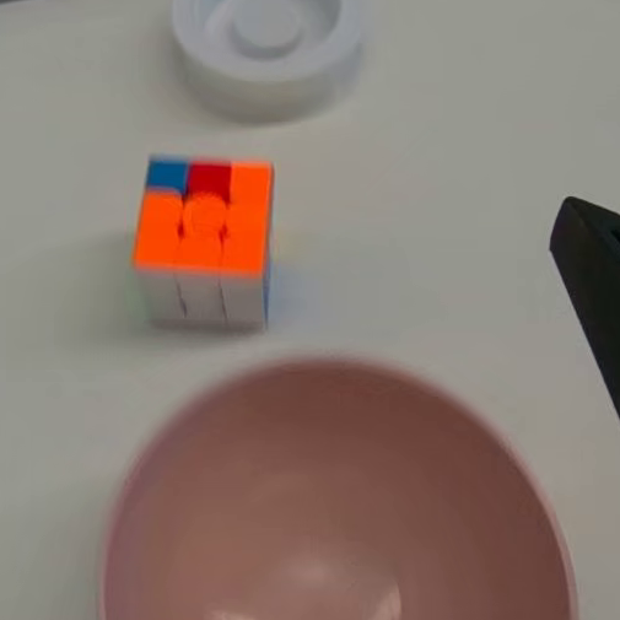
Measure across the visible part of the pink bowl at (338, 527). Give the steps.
True size ≈ 14.4 cm
Edges: (110, 519), (551, 513)
Size in pixels = √((551 - 110)² + (519 - 513)²) = 441 px
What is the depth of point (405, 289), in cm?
37.6
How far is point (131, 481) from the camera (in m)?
0.267
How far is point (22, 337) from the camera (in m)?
0.377
